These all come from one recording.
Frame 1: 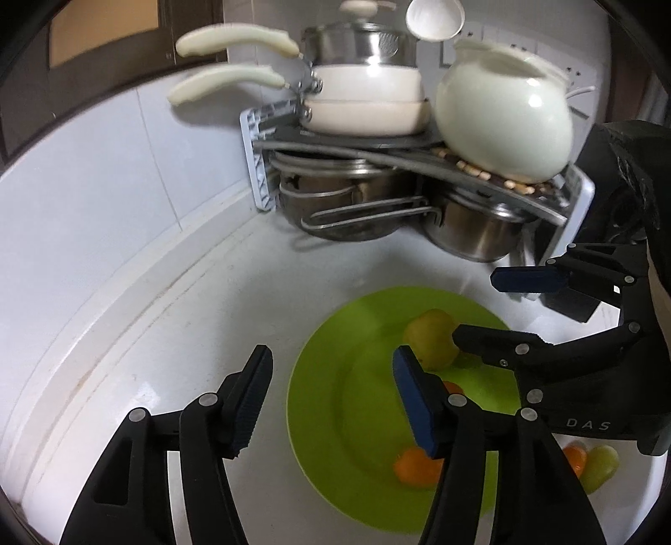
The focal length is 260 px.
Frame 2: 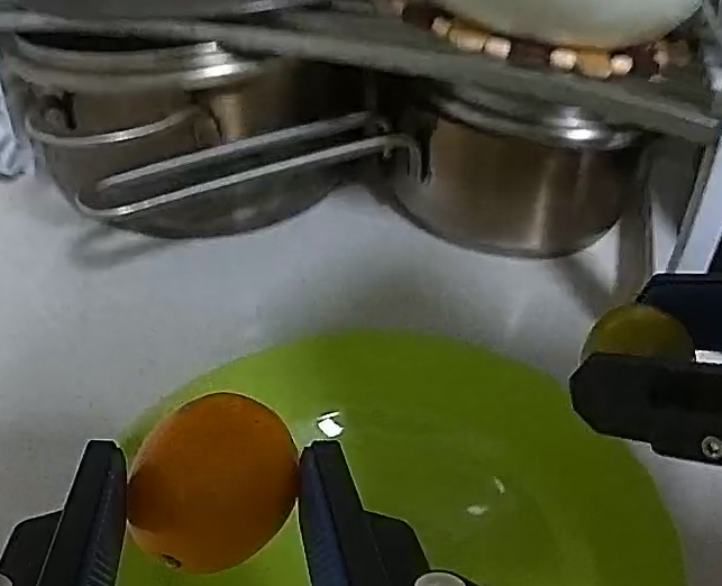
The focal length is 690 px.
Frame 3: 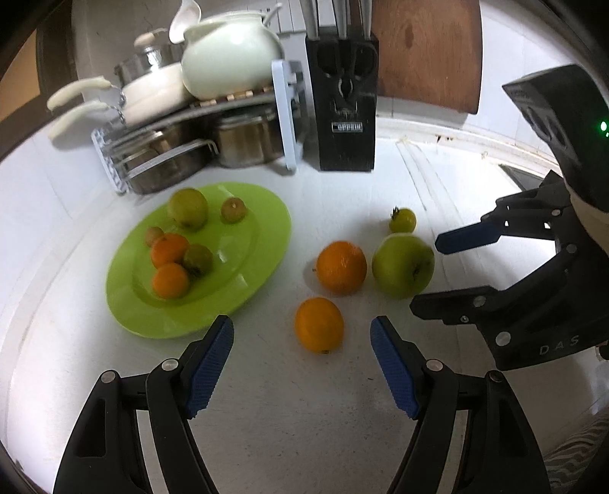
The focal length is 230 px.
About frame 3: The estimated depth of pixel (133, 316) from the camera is 0.17 m.
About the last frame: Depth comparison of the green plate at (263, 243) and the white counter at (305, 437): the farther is the green plate.
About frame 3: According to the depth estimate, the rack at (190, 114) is 0.26 m from the camera.
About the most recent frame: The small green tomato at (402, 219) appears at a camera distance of 0.21 m.
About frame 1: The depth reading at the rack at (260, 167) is 0.33 m.
